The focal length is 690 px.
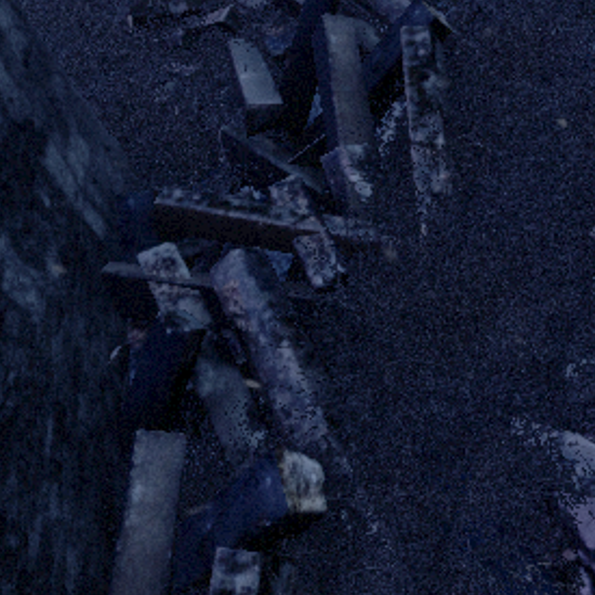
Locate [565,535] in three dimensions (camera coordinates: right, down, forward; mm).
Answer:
(879, 749, 2407)

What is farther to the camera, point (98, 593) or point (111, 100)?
point (111, 100)

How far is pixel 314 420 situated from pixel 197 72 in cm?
336

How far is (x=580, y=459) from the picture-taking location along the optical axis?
2455 millimetres

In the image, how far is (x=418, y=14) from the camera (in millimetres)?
3842

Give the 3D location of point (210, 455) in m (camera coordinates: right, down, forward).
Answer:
(-0.37, 0.64, 3.14)

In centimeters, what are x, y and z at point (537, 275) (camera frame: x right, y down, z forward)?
(88, -9, 253)

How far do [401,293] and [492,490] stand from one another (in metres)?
0.78

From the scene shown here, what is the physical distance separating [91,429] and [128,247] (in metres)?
1.22

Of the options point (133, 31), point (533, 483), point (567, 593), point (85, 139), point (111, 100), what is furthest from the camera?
point (133, 31)

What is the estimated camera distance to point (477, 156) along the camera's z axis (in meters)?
3.20

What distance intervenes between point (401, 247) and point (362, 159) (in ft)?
2.21

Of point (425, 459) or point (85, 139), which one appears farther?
point (85, 139)

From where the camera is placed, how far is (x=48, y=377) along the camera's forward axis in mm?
2569

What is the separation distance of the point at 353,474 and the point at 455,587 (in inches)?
18.2

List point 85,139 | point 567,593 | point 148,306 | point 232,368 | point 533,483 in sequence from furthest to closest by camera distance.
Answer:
point 85,139
point 148,306
point 232,368
point 533,483
point 567,593

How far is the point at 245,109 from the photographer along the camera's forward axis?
4091 millimetres

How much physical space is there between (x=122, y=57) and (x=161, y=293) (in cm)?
326

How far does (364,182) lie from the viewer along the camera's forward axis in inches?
138

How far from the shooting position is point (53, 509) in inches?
91.3

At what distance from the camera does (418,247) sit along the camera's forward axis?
314 cm

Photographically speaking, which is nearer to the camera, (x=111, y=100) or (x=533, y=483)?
(x=533, y=483)

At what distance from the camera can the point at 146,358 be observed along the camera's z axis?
9.43ft
